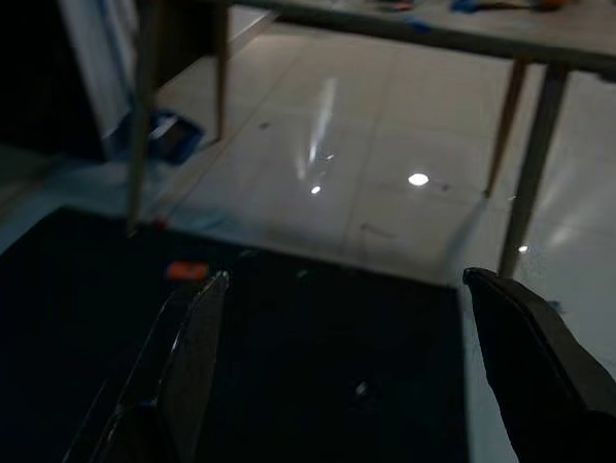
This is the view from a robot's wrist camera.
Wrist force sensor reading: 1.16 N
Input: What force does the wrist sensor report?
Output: The wrist sensor reports a force of 1.16 N.
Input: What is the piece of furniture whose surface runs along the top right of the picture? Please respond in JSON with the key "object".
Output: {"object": "table"}
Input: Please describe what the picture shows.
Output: The picture shows a dimly lit room with a shiny tiled floor, a dark mat-like surface scattered with small items, and slender supporting legs, seen between two black gripper fingers.
Input: Farther one, the point at (186, 270) or the spot at pixel (343, 229)?
Output: the spot at pixel (343, 229)
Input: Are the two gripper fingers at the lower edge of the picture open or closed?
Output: Open, with a gap between
Input: distance the point at (186, 270) and the spot at pixel (343, 229)
Output: 0.468 m
Input: For this image, determine the depth of the spot at pixel (156, 346).
Output: 0.079 m
